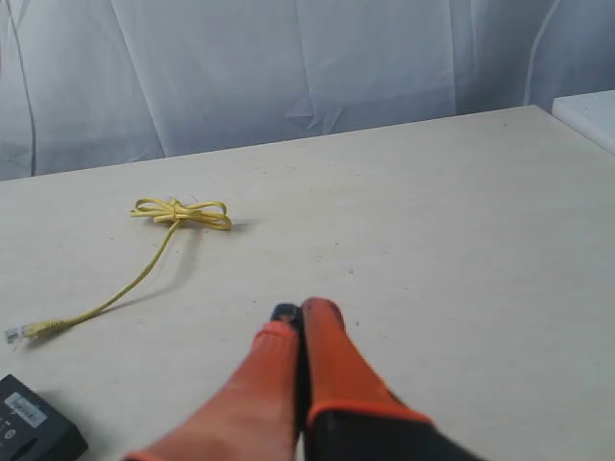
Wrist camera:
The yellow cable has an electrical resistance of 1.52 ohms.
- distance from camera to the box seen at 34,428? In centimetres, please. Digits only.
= 29.6
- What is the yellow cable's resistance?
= 1.52 ohms
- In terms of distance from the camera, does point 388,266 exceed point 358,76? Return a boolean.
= false
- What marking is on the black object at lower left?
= A white label
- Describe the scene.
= A yellow cable, bundled in the middle with a clear plug at one end, lies on a pale tabletop. A black box-like object with a label sits at the lower left, and a white object is at the right edge. Orange and black gripper fingers reach in from the bottom, and a light grey-blue sheet hangs behind the table.
